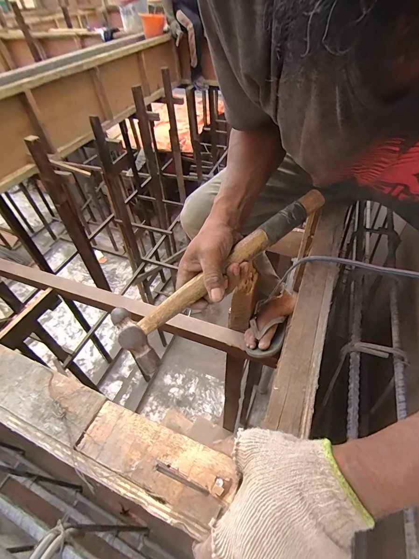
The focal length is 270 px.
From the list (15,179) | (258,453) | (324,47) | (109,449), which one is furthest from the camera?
(15,179)

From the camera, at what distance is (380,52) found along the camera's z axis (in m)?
0.17

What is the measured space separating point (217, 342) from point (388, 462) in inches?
24.67

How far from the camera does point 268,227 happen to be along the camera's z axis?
1.214 ft

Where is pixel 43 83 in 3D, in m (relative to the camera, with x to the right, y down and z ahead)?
(-1.031, -1.214, 1.686)

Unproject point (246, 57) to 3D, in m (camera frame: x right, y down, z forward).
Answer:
(0.031, -0.191, 0.234)

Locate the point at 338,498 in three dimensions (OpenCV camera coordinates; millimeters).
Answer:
(97, 164, 203)

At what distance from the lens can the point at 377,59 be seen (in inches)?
6.73

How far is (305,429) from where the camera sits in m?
0.28

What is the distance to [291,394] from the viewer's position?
12.07 inches

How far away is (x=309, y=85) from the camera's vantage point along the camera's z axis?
218 millimetres

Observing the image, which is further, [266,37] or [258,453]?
[258,453]

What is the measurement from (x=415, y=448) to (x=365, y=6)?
0.29m

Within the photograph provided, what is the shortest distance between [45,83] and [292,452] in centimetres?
224.6

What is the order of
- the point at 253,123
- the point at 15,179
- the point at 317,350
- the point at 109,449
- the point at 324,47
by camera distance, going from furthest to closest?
the point at 15,179 → the point at 253,123 → the point at 317,350 → the point at 109,449 → the point at 324,47

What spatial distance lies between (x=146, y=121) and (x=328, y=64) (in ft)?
8.45

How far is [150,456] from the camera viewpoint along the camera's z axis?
0.27 meters

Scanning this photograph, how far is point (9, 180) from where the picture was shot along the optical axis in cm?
155.4

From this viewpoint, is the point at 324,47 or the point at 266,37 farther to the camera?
the point at 266,37

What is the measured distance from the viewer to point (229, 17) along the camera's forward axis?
22.2cm

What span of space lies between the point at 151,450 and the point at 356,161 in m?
0.35

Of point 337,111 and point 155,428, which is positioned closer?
point 337,111

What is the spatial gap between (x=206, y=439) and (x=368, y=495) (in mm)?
1530
